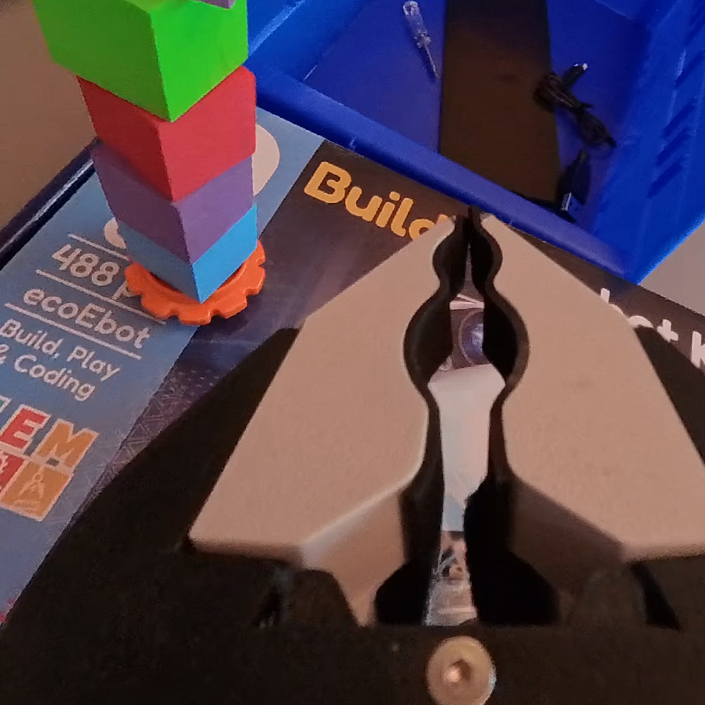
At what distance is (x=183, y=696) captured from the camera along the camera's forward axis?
0.056 m

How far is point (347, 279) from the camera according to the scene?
0.210 metres

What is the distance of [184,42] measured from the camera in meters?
0.103

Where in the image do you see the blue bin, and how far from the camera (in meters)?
(696,61), 0.275 meters

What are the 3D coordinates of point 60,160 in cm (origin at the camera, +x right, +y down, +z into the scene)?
(-12.5, -8.8, 27.8)

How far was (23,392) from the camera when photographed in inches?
7.28

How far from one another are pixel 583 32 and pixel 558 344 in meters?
0.387

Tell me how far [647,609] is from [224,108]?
4.64 inches

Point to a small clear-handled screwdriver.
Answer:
[421,36]

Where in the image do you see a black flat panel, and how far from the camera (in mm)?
(498, 83), 332 mm

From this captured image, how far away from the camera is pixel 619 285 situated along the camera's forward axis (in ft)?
0.743

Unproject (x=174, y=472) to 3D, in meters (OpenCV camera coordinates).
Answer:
(-0.020, 0.014, 0.079)

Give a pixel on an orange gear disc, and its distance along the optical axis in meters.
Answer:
[197, 309], 0.188 meters

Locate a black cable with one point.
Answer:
[577,106]

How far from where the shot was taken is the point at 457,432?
16.0 cm

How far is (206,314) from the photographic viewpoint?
189mm

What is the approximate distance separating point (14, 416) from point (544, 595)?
0.486 ft

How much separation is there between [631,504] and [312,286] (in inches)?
6.07

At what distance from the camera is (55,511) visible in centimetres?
17.5

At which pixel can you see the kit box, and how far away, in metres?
(90,346), 0.191 metres
